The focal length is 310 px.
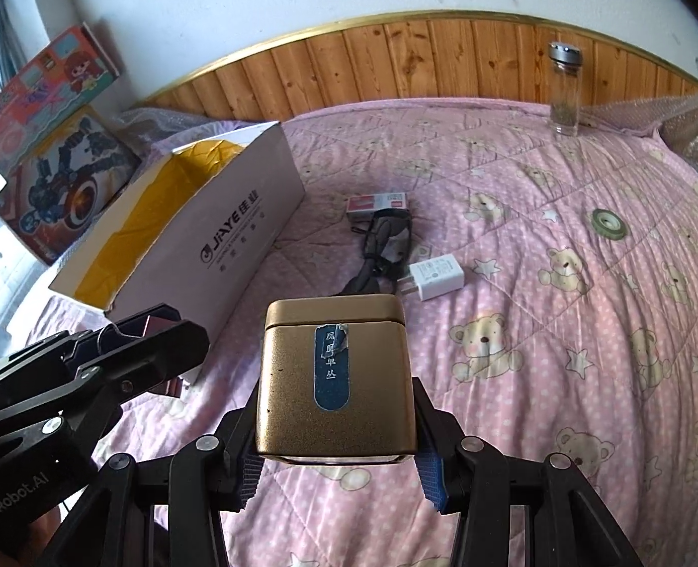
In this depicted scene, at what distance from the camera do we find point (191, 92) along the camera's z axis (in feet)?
2.278

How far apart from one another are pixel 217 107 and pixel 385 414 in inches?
36.53

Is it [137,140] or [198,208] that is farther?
[137,140]

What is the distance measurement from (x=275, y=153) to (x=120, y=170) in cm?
74.9

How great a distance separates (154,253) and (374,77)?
2.029 ft

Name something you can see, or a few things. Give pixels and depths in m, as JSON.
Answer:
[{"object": "box", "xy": [240, 237], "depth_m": 0.312}, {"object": "gold tin", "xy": [336, 378], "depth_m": 0.084}]

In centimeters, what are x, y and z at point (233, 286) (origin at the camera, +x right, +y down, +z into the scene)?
(-12.2, 0.2, 31.1)

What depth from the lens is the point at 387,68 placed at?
564 millimetres

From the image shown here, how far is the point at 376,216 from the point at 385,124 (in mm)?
338

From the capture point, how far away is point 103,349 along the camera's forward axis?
9.9 cm

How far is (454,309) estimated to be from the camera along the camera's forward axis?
10.14 inches

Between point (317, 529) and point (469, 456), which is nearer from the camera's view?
point (469, 456)

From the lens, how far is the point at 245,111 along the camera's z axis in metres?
0.728

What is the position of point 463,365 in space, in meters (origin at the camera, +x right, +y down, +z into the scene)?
(0.089, 0.062, 0.222)

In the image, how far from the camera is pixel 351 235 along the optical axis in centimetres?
35.0

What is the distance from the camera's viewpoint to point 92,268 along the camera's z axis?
0.322 meters

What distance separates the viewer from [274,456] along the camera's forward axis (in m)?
0.074

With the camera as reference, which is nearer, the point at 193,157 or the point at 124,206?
the point at 124,206
